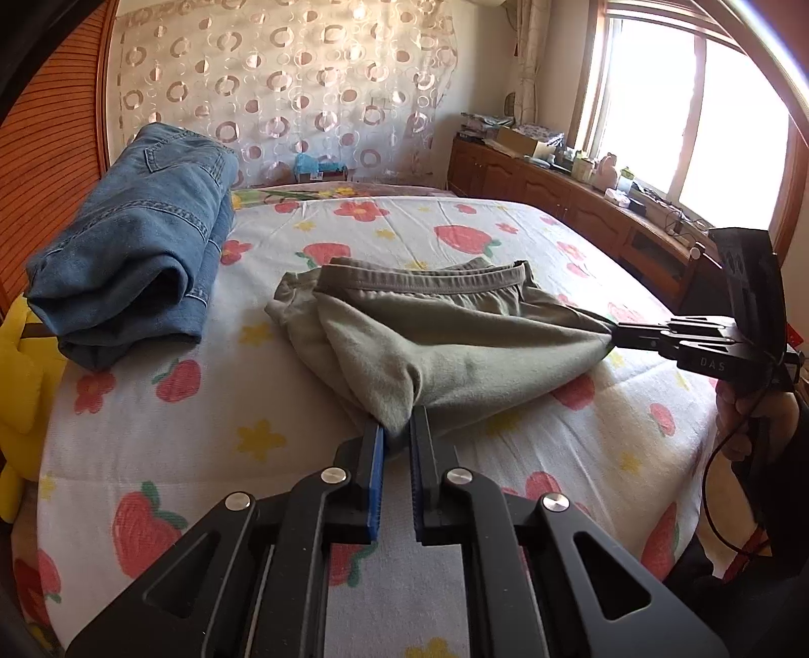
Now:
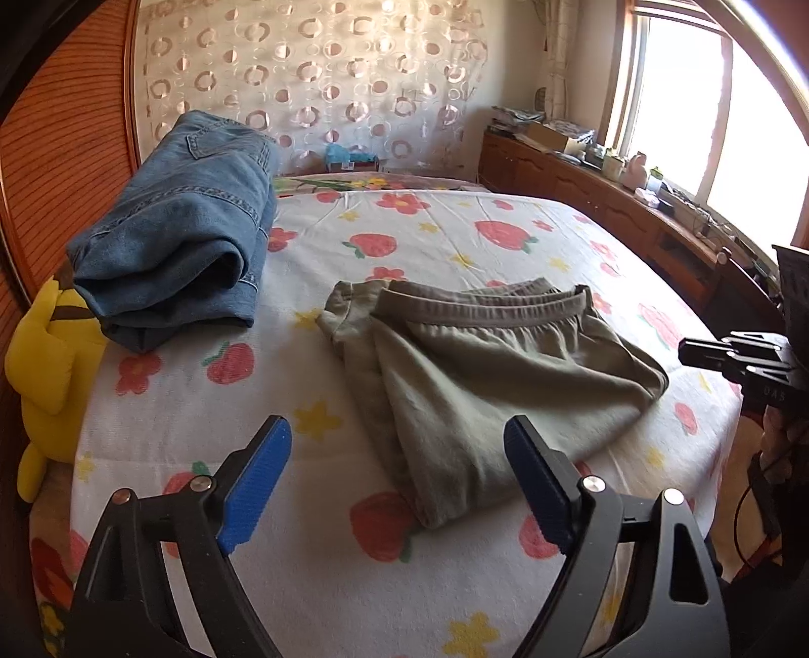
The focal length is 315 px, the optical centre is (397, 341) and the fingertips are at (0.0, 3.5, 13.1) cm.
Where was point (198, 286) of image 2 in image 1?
[144, 303]
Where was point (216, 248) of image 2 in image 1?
[157, 264]
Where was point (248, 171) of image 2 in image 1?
[198, 183]
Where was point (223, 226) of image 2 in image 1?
[166, 241]
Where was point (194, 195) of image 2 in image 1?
[141, 210]
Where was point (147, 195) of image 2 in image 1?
[99, 211]
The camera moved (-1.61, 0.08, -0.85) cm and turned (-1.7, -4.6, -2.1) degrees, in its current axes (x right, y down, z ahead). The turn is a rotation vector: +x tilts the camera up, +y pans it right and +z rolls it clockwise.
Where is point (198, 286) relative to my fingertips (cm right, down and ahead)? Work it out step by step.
Match in image 1: (144, 303)
Lens distortion: too large to triangulate
Estimated depth ≈ 15.7 cm
Right of the camera ≈ -11.8 cm
Down from the camera ≈ -3.2 cm
Offset = (right, down, depth) − fingertips = (-11.8, -3.2, 15.7) − (0.0, 3.5, 13.1) = (-11.8, -6.7, 2.6) cm
If I closed now, would that point be between the fingertips? no
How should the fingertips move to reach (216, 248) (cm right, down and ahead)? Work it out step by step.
Match in image 1: (157, 264)
Lens distortion: too large to triangulate
Estimated depth ≈ 13.8 cm
Right of the camera ≈ -9.3 cm
Down from the camera ≈ -4.8 cm
Offset = (right, down, depth) − fingertips = (-9.3, -4.8, 13.8) − (0.0, 3.5, 13.1) = (-9.3, -8.3, 0.7) cm
If I closed now, would that point be between the fingertips? no
